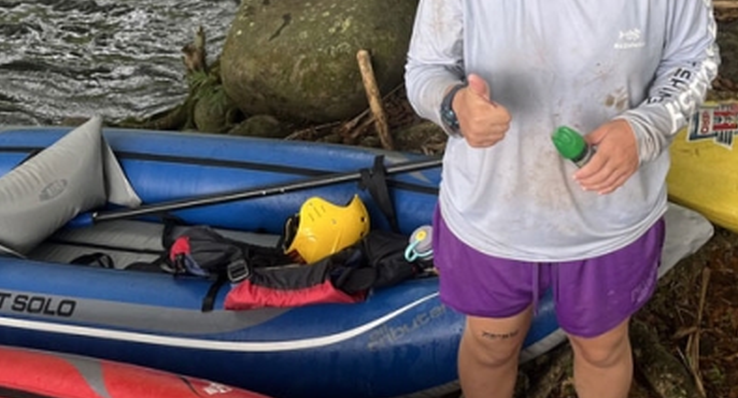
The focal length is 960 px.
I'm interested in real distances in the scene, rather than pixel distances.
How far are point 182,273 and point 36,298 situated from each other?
0.46 m

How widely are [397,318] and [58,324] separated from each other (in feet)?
3.64

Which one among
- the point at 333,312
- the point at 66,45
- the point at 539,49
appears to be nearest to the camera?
the point at 539,49

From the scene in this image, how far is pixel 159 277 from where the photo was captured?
3378mm

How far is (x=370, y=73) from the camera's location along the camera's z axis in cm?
441

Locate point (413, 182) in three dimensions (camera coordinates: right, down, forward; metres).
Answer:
(0.17, -0.06, 3.57)

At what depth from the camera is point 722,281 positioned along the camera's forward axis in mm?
3292

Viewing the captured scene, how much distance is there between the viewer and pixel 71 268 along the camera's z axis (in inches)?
136

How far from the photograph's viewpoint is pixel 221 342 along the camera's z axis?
3140mm

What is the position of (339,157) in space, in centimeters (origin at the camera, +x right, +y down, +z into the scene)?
(-11, -16, 381)

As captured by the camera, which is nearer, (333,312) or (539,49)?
(539,49)

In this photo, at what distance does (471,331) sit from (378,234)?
1.06 metres

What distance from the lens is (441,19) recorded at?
1.94 m

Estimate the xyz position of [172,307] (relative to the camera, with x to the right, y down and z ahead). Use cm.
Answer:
(-62, 34, 326)

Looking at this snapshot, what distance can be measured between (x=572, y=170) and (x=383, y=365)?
50.2 inches

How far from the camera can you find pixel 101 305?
10.9 feet

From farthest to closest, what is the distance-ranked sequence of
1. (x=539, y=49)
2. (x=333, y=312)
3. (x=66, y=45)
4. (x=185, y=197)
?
(x=66, y=45)
(x=185, y=197)
(x=333, y=312)
(x=539, y=49)

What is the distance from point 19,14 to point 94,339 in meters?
4.61

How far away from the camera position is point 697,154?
3383mm

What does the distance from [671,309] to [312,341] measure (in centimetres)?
120

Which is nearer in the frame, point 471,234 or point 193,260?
point 471,234

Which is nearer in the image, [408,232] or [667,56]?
[667,56]

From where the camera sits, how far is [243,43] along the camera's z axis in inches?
196
